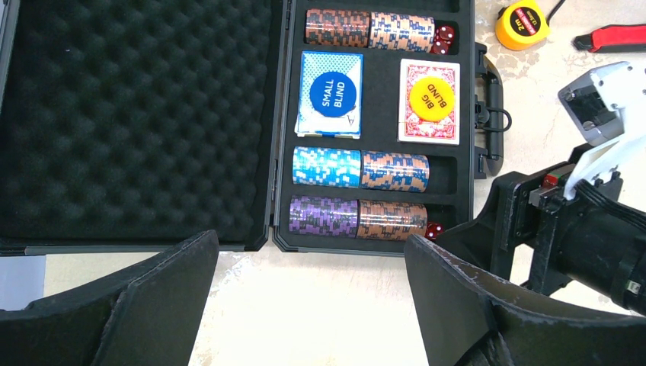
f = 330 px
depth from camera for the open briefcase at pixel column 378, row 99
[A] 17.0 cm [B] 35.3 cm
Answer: [B] 35.3 cm
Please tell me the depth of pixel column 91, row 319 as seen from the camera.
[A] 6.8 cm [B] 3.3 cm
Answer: [A] 6.8 cm
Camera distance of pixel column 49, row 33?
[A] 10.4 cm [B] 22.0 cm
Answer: [B] 22.0 cm
